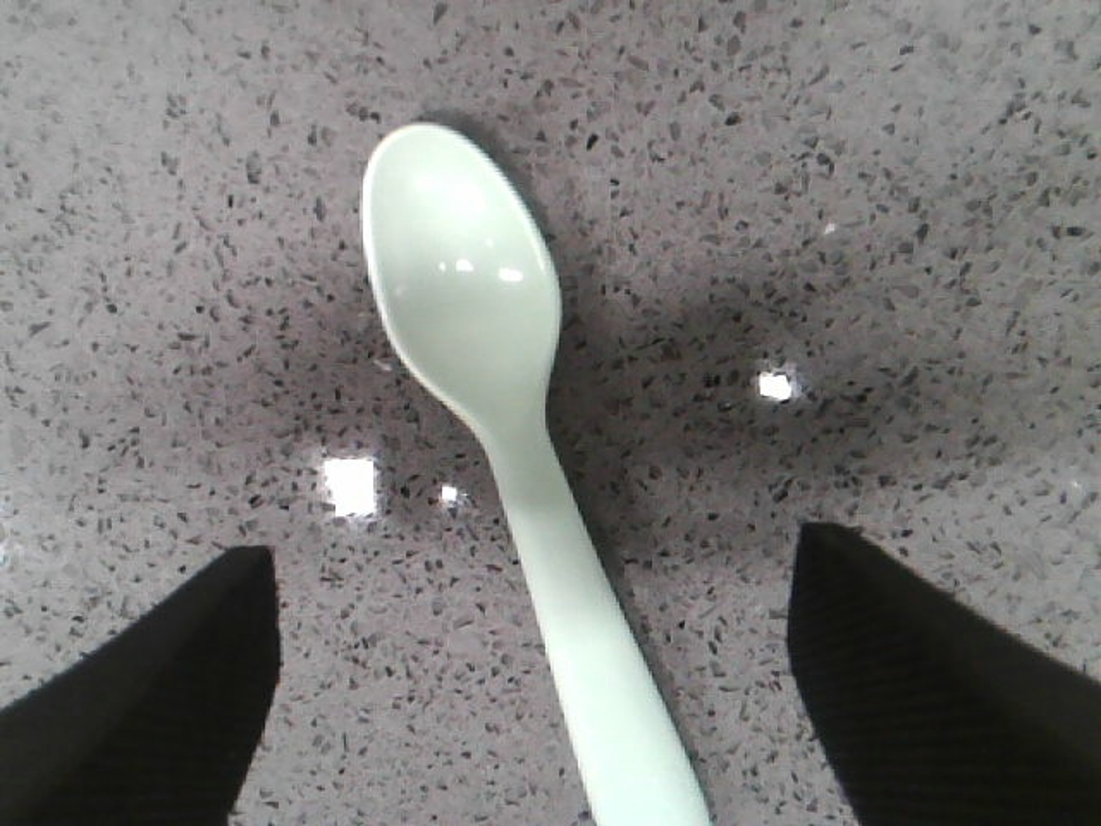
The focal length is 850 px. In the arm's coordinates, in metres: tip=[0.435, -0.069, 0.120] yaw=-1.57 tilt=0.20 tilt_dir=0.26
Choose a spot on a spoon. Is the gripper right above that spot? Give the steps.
Spoon: at (465, 279)
Spot straight below the gripper: (538, 484)
Error right in the picture ≈ -0.014 m
Error up in the picture ≈ 0.040 m
Picture right, in the arm's axes = (cos(yaw), sin(yaw)) = (cos(-1.57), sin(-1.57)) = (0.001, -1.000)
Picture up, in the arm's axes = (-sin(yaw), cos(yaw)) = (1.000, 0.001)
Move = error right × picture right + error up × picture up = -0.014 × (0.001, -1.000) + 0.040 × (1.000, 0.001) = (0.040, 0.014) m
New position = tip + move = (0.435, -0.069) + (0.040, 0.014) = (0.475, -0.055) m
Length of the move = √(0.040² + 0.014²) = 0.042 m
Lined up (within 0.02 m)? 0.042 ≥ 0.02, so no
